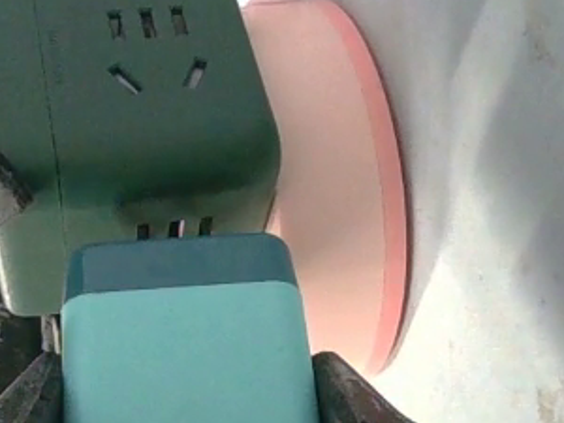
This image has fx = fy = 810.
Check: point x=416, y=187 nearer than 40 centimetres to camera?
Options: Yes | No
Yes
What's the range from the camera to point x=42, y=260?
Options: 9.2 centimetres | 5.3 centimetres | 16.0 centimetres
16.0 centimetres
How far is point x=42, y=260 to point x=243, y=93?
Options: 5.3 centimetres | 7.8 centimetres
5.3 centimetres
